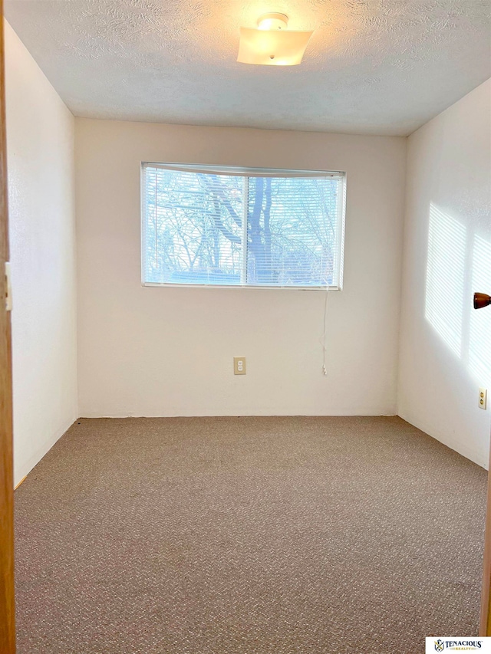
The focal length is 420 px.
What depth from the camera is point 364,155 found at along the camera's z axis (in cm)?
342

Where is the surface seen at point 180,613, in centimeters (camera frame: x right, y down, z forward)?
(-20, 87, 129)

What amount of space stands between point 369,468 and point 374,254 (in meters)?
1.79

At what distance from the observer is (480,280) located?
2.54 metres

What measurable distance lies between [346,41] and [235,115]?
3.61 ft

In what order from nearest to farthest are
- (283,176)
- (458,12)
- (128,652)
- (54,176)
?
(128,652) < (458,12) < (54,176) < (283,176)

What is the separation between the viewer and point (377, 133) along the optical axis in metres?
3.37

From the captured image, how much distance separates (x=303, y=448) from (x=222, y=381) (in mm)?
964

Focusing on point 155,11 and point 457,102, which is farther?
point 457,102

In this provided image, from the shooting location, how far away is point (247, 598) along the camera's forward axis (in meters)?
1.36

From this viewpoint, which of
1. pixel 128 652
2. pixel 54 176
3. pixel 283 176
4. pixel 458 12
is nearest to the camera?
pixel 128 652

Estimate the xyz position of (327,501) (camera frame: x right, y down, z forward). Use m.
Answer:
(0.39, 0.84, 2.02)

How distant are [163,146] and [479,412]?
9.50 feet

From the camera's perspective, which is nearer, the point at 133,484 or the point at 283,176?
the point at 133,484

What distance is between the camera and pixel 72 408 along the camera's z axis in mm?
3189

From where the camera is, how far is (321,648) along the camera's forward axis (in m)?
1.17

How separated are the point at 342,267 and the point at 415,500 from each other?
1.94 meters

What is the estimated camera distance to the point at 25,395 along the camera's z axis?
7.48 feet

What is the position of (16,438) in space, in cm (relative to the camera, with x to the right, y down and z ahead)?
(-117, 57, 215)

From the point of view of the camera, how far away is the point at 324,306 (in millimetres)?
3477

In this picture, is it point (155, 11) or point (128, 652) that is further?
point (155, 11)

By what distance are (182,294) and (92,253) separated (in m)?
0.76

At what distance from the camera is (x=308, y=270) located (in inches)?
137
